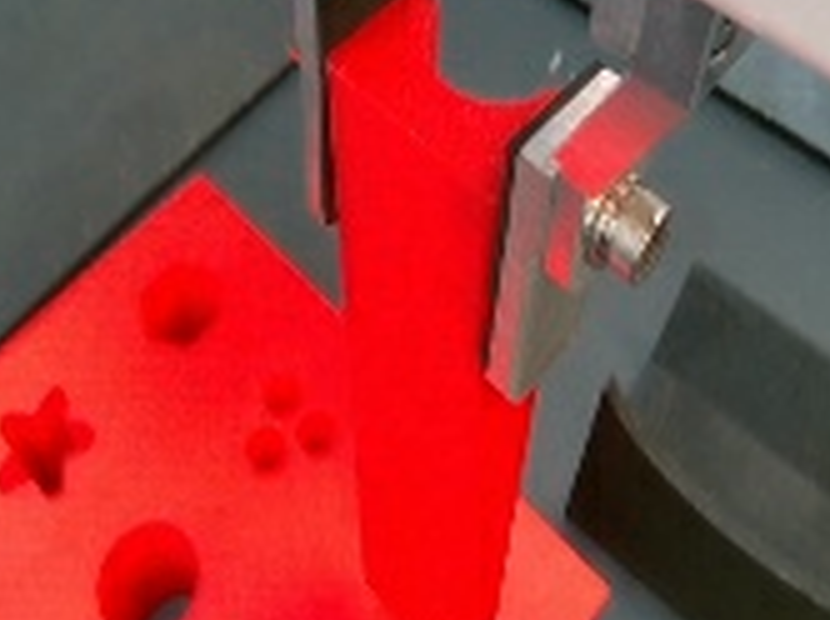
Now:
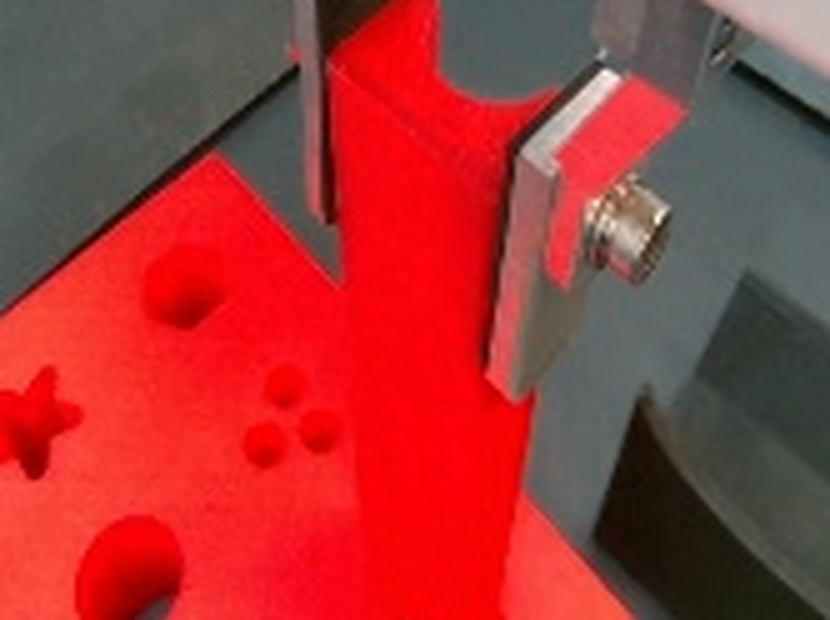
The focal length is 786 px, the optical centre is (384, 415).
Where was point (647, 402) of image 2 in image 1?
[612, 391]
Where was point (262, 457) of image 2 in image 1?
[265, 463]
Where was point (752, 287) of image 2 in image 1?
[701, 278]
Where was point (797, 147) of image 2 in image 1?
[737, 143]
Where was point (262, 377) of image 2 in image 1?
[260, 387]
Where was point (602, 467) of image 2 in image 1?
[571, 450]
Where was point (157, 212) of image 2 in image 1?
[150, 236]
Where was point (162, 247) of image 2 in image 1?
[157, 269]
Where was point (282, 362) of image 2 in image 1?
[278, 372]
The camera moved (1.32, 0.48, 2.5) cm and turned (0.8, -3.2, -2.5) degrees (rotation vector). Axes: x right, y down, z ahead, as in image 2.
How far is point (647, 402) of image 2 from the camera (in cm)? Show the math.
Same point in image 1: (612, 391)
Lens distortion: small
Corrected for the turn = (612, 391) rotated by (-0.8, 3.2, 2.5) degrees = (661, 413)
Disparity in x = 661 − 647 = 14 px
Pixels from centre = 661 − 384 = 277 px
Depth = (focal length × move right − pixels from centre × move ahead) / disparity = (786 × 1.32 − 277 × 2.5) / 14 = (1037.52 − 692.5) / 14 = 345.02 / 14 = 24.6 cm
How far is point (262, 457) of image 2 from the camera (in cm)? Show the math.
Same point in image 1: (265, 463)
Lens distortion: small, but non-square pixels can throw off triangulation
Estimated depth ≈ 29.1 cm
